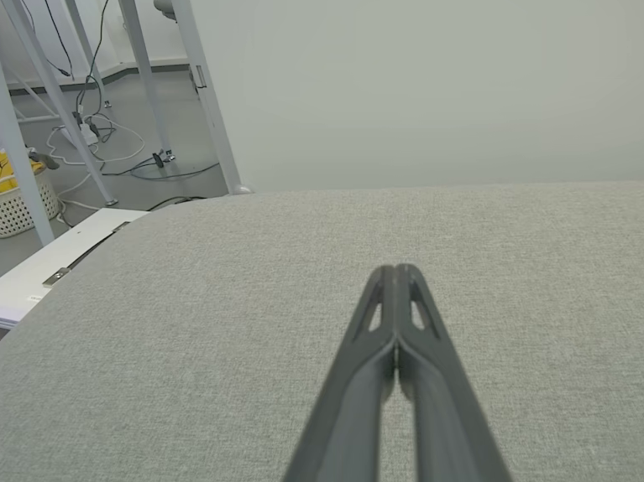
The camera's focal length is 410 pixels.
The z-distance from the camera to the surface at column 22, row 478 is 0.244 metres.
In the real scene, the surface at column 149, row 166 and the surface at column 173, row 247 are separated by 1.377 metres, point to point.
The segment joining the surface at column 91, row 332 and the surface at column 22, row 478 has a length of 0.114 metres.
